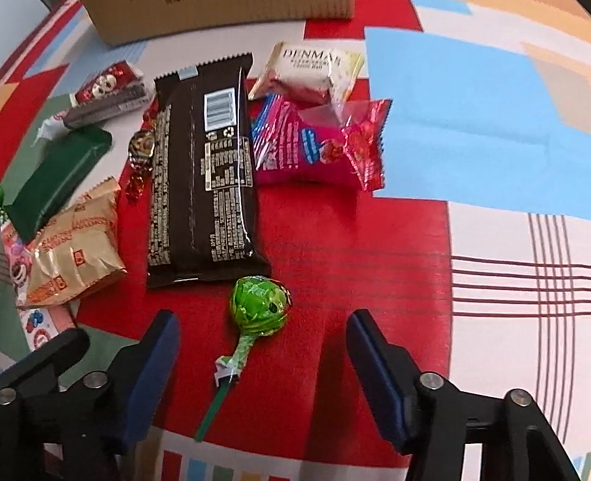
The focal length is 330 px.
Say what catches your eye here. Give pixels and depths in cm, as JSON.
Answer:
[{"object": "black pack", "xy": [202, 178], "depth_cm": 15.0}, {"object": "lollipop", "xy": [261, 299], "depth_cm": 12.3}, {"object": "desk", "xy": [500, 135], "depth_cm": 16.9}]

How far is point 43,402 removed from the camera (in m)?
0.060

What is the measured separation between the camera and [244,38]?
0.734 feet

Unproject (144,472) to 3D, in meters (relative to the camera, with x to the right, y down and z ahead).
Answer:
(-0.068, 0.112, 0.116)

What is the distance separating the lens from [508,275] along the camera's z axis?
0.453 feet

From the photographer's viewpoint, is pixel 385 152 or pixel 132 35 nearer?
pixel 385 152

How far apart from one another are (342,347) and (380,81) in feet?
0.526

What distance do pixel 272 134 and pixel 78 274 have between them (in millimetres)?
115

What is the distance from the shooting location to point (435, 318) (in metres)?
0.135

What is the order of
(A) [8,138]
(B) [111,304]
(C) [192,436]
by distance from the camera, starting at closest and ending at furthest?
(C) [192,436], (B) [111,304], (A) [8,138]

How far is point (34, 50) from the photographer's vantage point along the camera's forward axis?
29.3 centimetres

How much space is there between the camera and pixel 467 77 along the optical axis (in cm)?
18.9

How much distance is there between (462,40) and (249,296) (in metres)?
0.251

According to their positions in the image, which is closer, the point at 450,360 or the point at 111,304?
the point at 450,360

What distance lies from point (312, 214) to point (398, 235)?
0.042 meters

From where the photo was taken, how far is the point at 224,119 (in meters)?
0.154

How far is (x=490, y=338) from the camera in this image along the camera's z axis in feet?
0.420

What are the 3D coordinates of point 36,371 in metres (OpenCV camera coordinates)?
(-0.085, 0.046, 0.079)
